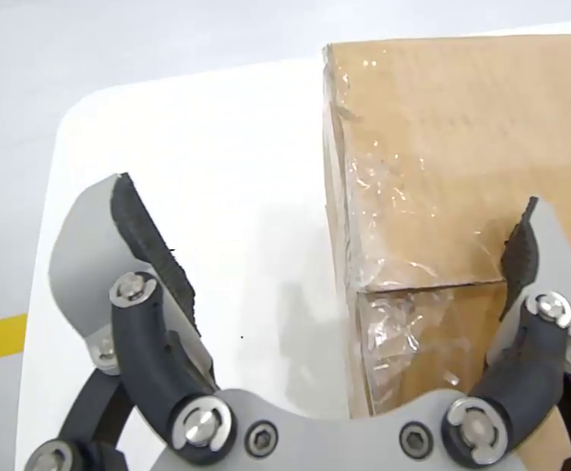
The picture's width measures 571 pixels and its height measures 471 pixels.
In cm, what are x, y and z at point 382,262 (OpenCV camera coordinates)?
(3.0, 0.9, 11.3)

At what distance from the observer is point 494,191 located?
0.397 ft

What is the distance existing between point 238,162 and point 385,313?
0.245m

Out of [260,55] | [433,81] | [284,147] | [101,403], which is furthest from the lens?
[260,55]

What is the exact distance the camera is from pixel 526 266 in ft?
0.293

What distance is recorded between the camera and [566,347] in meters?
0.075

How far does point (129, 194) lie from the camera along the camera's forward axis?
0.104m

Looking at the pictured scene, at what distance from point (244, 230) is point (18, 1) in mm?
2032

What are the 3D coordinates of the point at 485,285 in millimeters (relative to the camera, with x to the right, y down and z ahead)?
(64, 16, 111)

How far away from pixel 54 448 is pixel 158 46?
5.191 ft

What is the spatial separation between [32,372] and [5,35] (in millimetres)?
1818

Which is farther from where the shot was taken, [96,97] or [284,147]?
[96,97]

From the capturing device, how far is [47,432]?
261 mm

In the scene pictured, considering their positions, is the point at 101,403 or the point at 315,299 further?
the point at 315,299

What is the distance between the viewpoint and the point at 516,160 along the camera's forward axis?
0.125m

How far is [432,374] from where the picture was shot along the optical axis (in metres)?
0.105

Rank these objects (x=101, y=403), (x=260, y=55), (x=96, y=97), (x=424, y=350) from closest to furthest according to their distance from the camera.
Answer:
(x=101, y=403) → (x=424, y=350) → (x=96, y=97) → (x=260, y=55)

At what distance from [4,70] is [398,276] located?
1828 millimetres

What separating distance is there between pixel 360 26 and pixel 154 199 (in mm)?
1358

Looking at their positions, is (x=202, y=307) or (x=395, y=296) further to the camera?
(x=202, y=307)

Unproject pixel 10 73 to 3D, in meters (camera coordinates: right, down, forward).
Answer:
(-1.045, -0.612, 1.401)

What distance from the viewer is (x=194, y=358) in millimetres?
87

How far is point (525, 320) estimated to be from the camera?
76 mm
